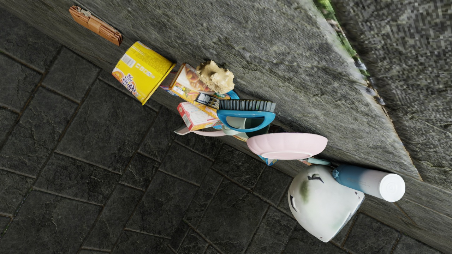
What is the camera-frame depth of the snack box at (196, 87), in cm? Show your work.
Opposite edges: (180, 65), (230, 98)
Real span across the line of sight ≈ 14.9 cm
Span in pixels = √((230 − 180)² + (98 − 65)²) = 60 px
Focal length ≈ 320 px
Distance from the camera = focal length × real span / span in pixels = 320 × 14.9 / 60 = 79.5 cm
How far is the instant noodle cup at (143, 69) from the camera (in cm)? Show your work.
Opposite edges: (155, 51), (126, 88)
Real span across the line of sight ≈ 12.0 cm
Span in pixels = √((155 − 126)² + (88 − 51)²) = 47 px
Distance from the camera = focal length × real span / span in pixels = 320 × 12.0 / 47 = 81.7 cm
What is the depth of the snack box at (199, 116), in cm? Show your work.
Opposite edges: (179, 103), (221, 127)
Real span across the line of sight ≈ 13.2 cm
Span in pixels = √((221 − 179)² + (127 − 103)²) = 48 px
Distance from the camera = focal length × real span / span in pixels = 320 × 13.2 / 48 = 88.0 cm
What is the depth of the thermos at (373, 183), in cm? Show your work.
Opposite edges: (332, 172), (405, 191)
Real span across the line of sight ≈ 19.2 cm
Span in pixels = √((405 − 332)² + (191 − 172)²) = 75 px
Distance from the camera = focal length × real span / span in pixels = 320 × 19.2 / 75 = 81.9 cm
